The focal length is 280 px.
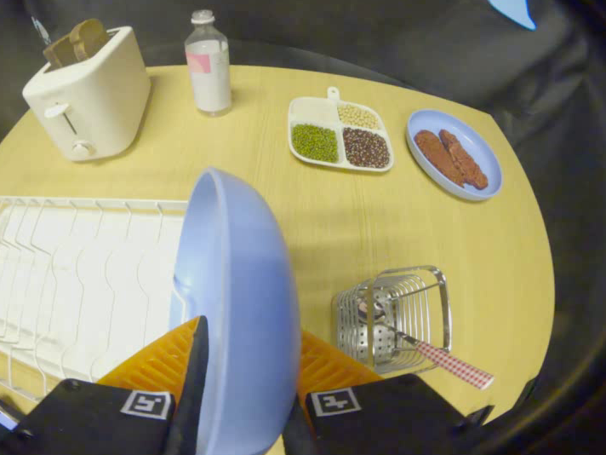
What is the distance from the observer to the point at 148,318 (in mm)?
239

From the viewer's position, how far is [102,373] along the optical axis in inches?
7.78

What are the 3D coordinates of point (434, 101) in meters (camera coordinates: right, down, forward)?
(0.321, -0.314, 0.528)

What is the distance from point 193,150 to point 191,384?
35.7cm

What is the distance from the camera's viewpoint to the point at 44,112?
0.201 m

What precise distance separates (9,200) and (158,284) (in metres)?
0.315

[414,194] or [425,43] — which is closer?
[414,194]

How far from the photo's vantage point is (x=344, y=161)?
363 mm

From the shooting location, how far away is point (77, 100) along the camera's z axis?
212 mm

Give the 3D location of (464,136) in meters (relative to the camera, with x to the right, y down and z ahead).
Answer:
(0.325, -0.188, 0.448)

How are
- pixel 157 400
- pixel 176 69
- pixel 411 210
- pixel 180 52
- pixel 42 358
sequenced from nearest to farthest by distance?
pixel 157 400 → pixel 42 358 → pixel 411 210 → pixel 176 69 → pixel 180 52

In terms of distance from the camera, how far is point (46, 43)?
0.325 m

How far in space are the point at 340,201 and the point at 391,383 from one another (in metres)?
0.291

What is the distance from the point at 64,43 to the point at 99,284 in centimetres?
38.1

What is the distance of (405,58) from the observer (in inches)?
21.41

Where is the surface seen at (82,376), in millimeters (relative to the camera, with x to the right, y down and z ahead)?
(-222, 196, 187)

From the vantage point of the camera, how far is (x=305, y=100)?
421mm

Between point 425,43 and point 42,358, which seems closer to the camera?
point 42,358

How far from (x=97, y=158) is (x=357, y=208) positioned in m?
0.382

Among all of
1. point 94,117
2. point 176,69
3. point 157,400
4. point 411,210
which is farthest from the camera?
point 176,69

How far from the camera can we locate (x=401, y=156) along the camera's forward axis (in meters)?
0.408

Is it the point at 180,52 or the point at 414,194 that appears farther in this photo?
the point at 180,52

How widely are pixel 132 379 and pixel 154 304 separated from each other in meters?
0.201
